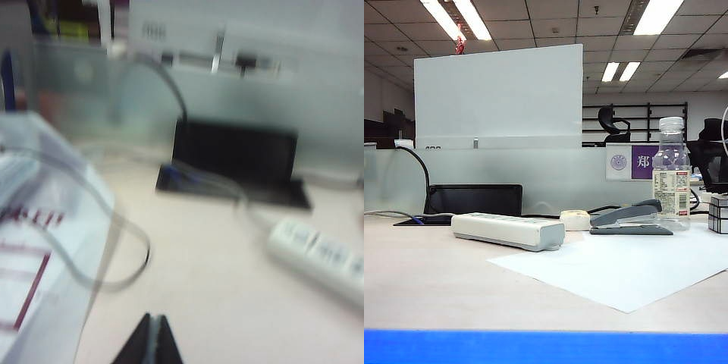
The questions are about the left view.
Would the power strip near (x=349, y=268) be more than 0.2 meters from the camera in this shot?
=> yes
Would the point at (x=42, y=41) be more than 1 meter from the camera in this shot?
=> no
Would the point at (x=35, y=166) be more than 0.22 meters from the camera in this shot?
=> yes
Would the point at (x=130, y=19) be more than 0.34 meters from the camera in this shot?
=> yes
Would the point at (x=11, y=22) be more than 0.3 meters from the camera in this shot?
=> yes
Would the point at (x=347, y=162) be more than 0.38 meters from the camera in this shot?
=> yes
